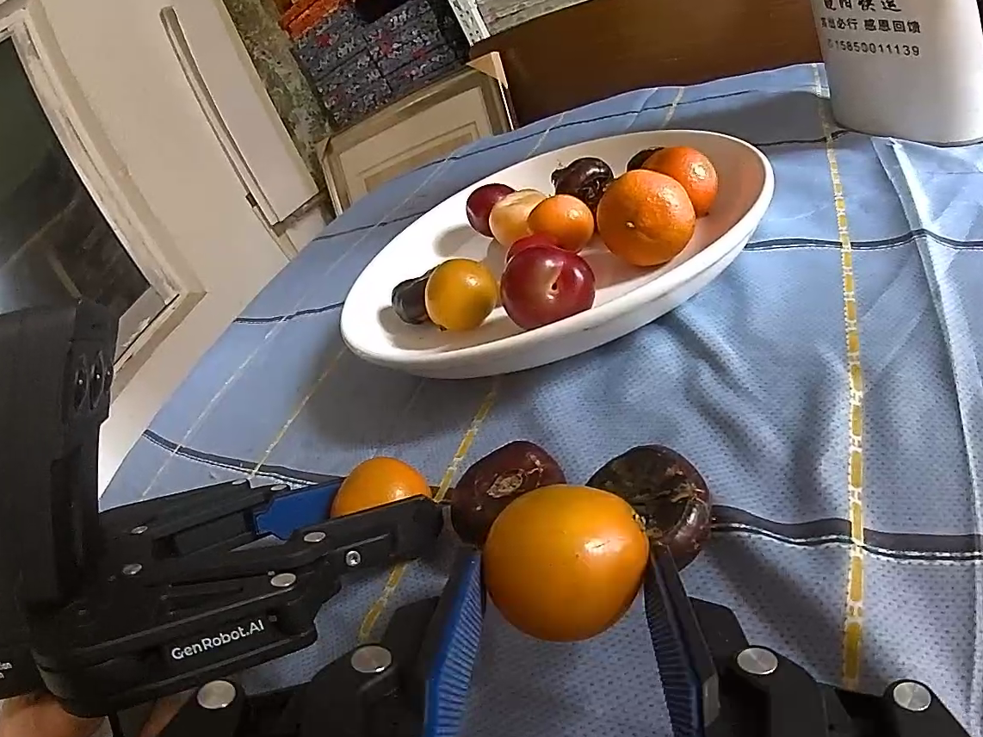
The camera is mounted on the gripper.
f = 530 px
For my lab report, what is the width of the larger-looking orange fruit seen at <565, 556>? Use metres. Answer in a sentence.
The larger-looking orange fruit seen at <565, 556> is approximately 0.036 metres in width.
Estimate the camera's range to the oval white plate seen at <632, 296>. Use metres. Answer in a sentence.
The distance from the camera to the oval white plate seen at <632, 296> is 0.188 metres.
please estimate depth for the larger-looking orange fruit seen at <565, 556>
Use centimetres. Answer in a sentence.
The depth of the larger-looking orange fruit seen at <565, 556> is 10.9 centimetres.
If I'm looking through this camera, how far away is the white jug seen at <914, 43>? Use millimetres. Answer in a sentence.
The depth of the white jug seen at <914, 43> is 223 millimetres.
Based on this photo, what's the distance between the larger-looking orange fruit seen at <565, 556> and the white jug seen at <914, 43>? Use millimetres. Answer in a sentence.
Measured in 3D, the distance from the larger-looking orange fruit seen at <565, 556> to the white jug seen at <914, 43> is 381 millimetres.
